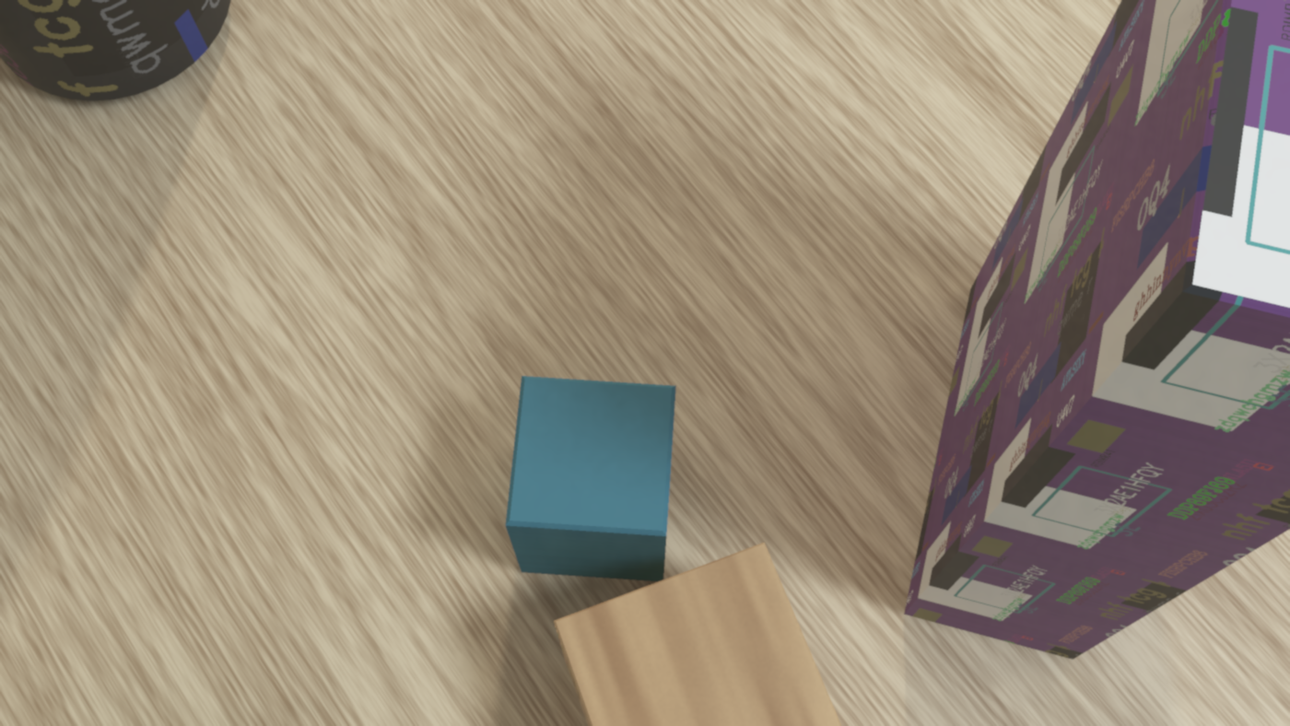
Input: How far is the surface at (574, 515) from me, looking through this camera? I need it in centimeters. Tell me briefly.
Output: The depth is 28.8 centimetres.
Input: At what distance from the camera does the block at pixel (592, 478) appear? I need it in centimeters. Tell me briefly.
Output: Somewhere near 29.1 centimetres.
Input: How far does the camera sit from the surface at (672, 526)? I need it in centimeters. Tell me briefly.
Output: Depth: 33.2 centimetres.
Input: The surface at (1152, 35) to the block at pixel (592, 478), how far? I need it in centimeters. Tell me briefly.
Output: Looks like 14.1 centimetres.
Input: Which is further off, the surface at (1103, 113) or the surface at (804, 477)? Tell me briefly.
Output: The surface at (804, 477) is the more distant one.
